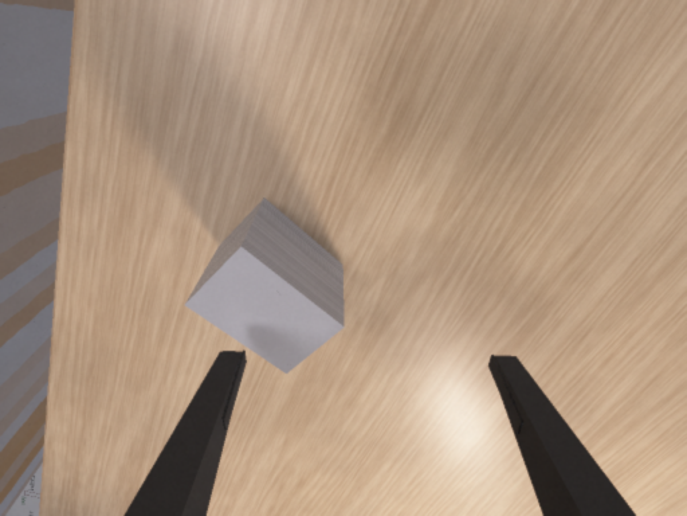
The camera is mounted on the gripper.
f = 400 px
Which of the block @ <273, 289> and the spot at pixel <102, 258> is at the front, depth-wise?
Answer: block @ <273, 289>
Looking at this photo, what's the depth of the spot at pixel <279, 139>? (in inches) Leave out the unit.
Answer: 6.1
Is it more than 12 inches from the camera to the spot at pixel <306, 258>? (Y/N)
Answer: N
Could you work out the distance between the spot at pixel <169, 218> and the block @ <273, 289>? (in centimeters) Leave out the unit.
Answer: 6.8
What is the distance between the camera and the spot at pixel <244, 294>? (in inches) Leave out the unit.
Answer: 5.3
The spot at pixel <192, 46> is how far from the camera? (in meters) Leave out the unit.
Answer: 0.139
